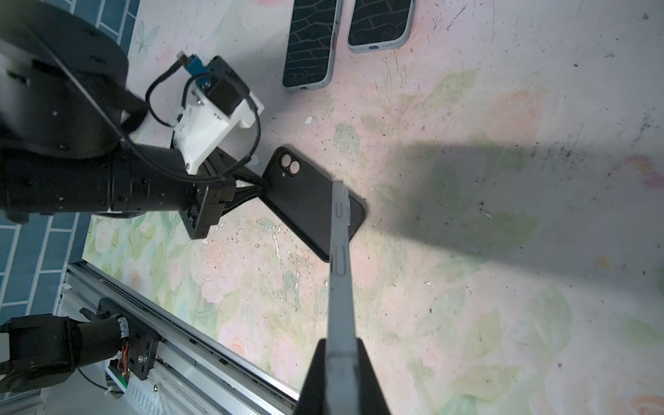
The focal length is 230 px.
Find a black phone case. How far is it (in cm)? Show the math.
Pixel: (298, 196)
Endpoints: (285, 223), (330, 176)
Size in pixels = sqrt((330 - 285)**2 + (223 - 176)**2) = 65 px
True size ~ 8.2 cm
Depth = focal length * true size / size in pixels = 230 * 8.2 / 65 = 29.0 cm
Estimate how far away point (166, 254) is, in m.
0.402
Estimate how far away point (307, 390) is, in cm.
6.8
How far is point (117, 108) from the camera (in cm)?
14.0
